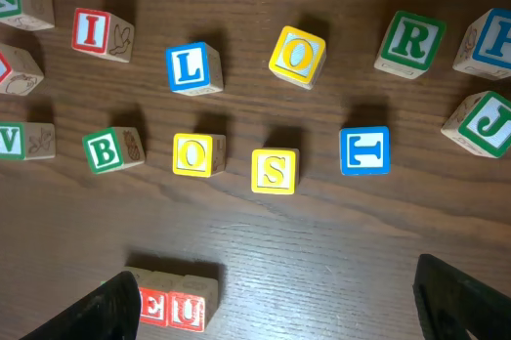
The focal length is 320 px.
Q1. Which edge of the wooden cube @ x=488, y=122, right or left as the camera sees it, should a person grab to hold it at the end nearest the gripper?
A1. left

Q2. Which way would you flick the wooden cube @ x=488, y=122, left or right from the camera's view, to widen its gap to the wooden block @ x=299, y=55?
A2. right

